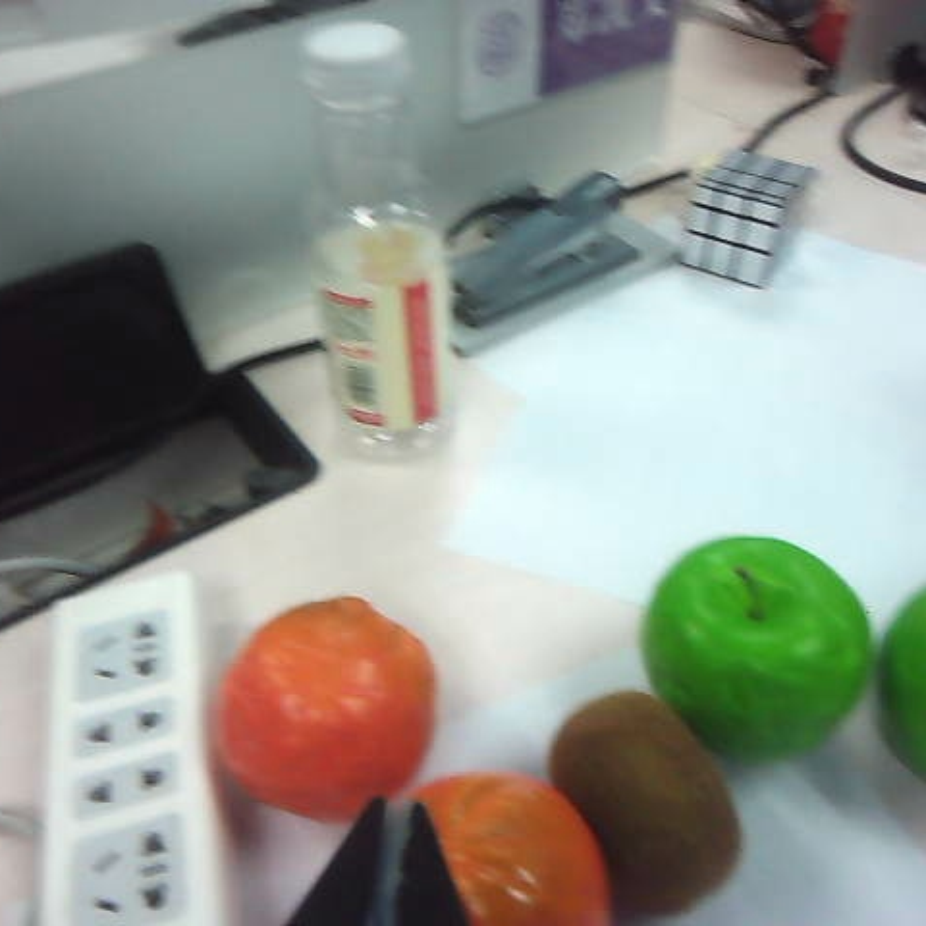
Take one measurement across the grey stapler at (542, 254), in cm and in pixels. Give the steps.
Real span ≈ 6.0 cm
Opposite edges: (523, 216), (566, 303)
Span in the image = √((566 − 523)² + (303 − 216)²) = 97 px
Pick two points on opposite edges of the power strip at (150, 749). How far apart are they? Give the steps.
Real span ≈ 5.5 cm
Opposite edges: (49, 749), (207, 749)
Span in the image = 207 − 49 = 158 px
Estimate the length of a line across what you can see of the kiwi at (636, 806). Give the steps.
Real span ≈ 4.5 cm
Opposite edges: (592, 829), (716, 767)
Span in the image = √((716 − 592)² + (829 − 767)²) = 139 px
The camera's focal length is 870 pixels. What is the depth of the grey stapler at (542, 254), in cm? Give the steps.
Distance = focal length × real span ÷ span in the image = 870 × 6.0 ÷ 97 = 53.8 cm
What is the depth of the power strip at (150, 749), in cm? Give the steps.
Distance = focal length × real span ÷ span in the image = 870 × 5.5 ÷ 158 = 30.3 cm
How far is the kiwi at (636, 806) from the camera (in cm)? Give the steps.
Distance = focal length × real span ÷ span in the image = 870 × 4.5 ÷ 139 = 28.2 cm
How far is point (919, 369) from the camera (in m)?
0.498
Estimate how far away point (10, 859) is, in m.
0.314
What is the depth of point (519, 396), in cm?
49.0
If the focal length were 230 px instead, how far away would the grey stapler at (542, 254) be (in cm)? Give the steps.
Distance = focal length × real span ÷ span in the image = 230 × 6.0 ÷ 97 = 14.2 cm
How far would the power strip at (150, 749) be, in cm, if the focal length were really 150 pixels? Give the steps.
Distance = focal length × real span ÷ span in the image = 150 × 5.5 ÷ 158 = 5.2 cm
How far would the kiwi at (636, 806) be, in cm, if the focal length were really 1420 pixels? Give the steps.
Distance = focal length × real span ÷ span in the image = 1420 × 4.5 ÷ 139 = 46.0 cm
